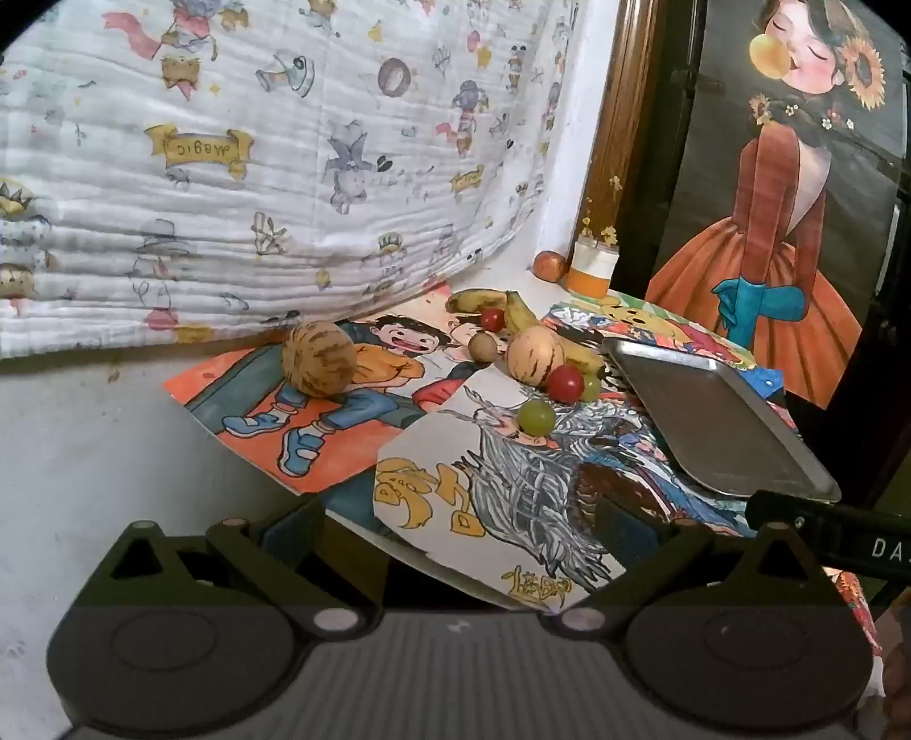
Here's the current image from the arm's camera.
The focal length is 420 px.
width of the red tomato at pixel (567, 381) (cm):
3.2
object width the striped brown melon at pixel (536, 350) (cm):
5.2
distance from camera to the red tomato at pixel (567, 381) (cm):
33.5
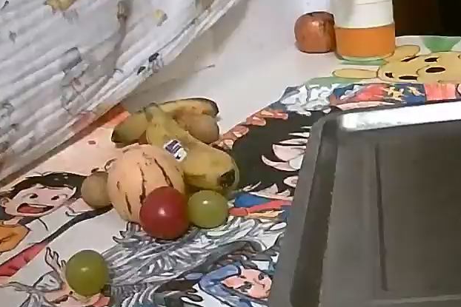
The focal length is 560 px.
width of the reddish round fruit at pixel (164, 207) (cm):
3.1
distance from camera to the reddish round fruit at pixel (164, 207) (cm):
33.4
